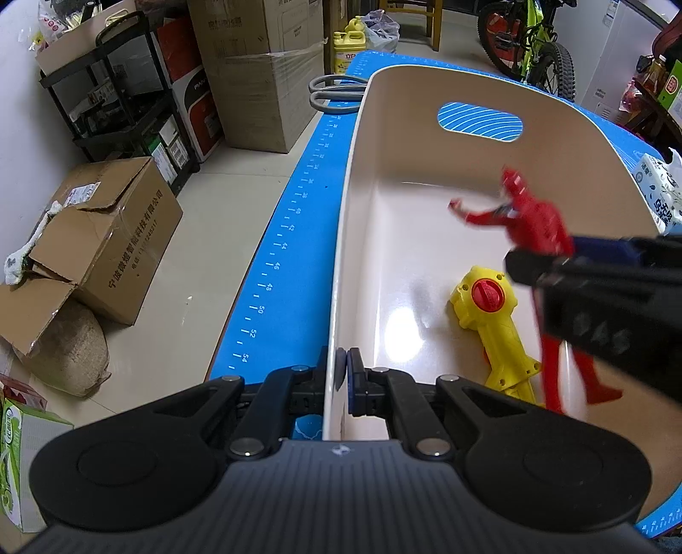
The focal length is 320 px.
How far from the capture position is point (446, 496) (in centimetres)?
4.5

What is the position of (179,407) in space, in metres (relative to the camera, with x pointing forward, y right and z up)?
(0.066, -0.040, -0.031)

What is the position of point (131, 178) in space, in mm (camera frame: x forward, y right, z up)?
(628, -523, 250)

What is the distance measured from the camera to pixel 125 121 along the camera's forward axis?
0.644m

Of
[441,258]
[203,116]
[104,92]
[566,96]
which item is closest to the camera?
[441,258]

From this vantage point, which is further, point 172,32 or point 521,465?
point 172,32

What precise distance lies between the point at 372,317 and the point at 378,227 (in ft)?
0.270

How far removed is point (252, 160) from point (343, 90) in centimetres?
68.3

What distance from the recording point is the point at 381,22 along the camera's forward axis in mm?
1241

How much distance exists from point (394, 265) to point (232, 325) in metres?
0.133

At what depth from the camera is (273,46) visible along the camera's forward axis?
2.145 ft

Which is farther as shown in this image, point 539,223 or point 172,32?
point 172,32

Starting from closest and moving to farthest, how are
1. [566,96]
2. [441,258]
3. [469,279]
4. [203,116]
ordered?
[469,279]
[441,258]
[566,96]
[203,116]

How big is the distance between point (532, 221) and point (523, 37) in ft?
3.982

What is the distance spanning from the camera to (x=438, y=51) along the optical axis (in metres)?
1.452

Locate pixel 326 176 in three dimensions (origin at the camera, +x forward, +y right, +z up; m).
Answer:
(0.298, -0.017, 0.101)

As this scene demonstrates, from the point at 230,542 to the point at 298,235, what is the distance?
24.3 cm

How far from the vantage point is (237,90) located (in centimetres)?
79.1

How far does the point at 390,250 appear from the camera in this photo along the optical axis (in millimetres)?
256

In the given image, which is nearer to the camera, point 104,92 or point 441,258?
point 441,258

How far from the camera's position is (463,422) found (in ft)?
0.227

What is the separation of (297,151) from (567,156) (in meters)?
0.906

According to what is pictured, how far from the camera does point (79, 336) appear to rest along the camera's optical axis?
1.826 feet
